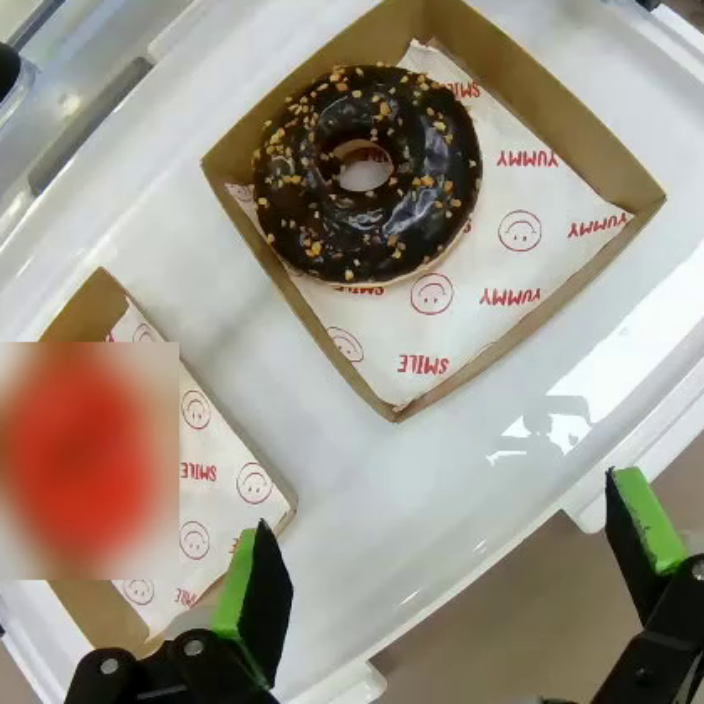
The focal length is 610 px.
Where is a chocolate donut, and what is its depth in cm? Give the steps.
Position in the image: (336, 233)
Edges: (255, 173), (480, 173)
Span in pixels = 480 − 255 = 225 px
True span ≈ 8.7 cm
Depth = focal length × true span / span in pixels = 610 × 8.7 / 225 = 23.6 cm
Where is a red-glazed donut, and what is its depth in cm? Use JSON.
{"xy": [74, 465], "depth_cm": 24.6}
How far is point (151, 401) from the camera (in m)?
0.25
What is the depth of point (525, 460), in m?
0.22
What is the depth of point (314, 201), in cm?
22.4
